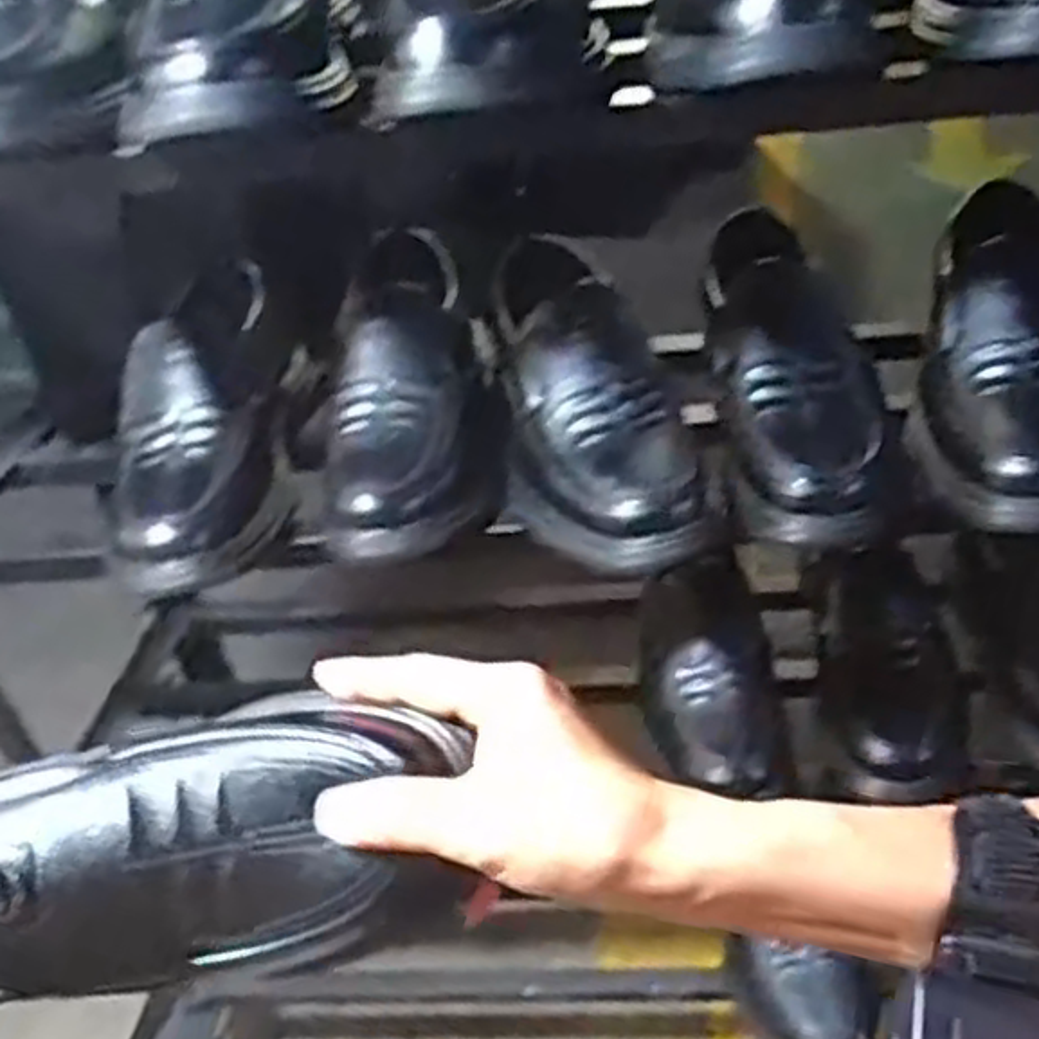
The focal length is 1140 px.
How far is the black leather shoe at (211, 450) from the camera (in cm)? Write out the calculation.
Opposite edges: (228, 264), (194, 594)
Physical span across the view ≈ 18.9 cm
Span in pixels = sqrt((228 - 194)^2 + (594 - 264)^2) = 332 px
Distance from the camera = focal length * physical span / span in pixels = 1140 * 18.9 / 332 = 64.9 cm
